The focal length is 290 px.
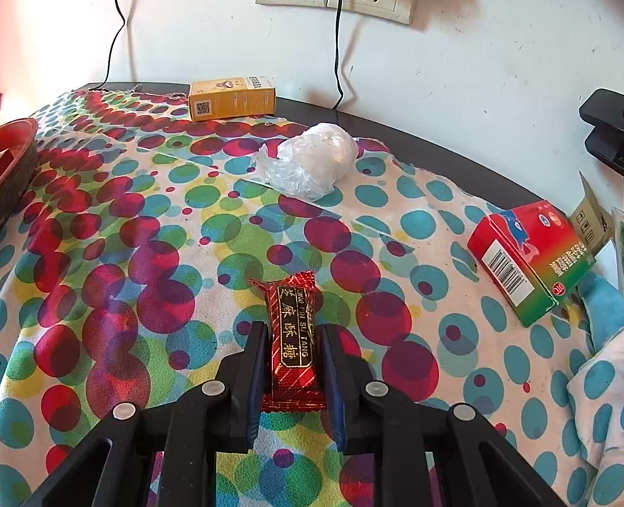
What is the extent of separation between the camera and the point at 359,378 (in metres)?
0.083

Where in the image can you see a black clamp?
(618, 134)

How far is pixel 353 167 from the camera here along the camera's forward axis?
0.723ft

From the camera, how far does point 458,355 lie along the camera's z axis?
129 mm

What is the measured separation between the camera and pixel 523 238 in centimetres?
15.2

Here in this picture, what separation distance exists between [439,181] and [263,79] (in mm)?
207

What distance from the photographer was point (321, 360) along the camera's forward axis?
0.340 ft

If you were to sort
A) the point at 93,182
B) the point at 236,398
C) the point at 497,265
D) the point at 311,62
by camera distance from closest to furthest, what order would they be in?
the point at 236,398 → the point at 497,265 → the point at 93,182 → the point at 311,62

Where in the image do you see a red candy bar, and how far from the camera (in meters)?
[293,330], 0.110 meters

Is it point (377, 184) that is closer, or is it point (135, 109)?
point (377, 184)

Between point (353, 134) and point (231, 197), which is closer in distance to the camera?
point (231, 197)

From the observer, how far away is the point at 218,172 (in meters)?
0.201

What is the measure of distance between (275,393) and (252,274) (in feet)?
0.221

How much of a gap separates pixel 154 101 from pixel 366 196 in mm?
293

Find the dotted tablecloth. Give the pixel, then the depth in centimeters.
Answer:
(112, 297), 12.6 centimeters

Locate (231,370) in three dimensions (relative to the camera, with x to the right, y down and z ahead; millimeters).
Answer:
(-25, 37, 86)

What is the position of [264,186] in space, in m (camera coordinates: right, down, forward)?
(-0.032, -0.045, 0.195)

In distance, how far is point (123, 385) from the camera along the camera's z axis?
101mm

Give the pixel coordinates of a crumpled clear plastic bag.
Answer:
[312,163]

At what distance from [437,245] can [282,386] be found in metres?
0.130

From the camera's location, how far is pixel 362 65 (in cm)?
25.9

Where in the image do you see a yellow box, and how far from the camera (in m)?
(231, 97), 0.249 m
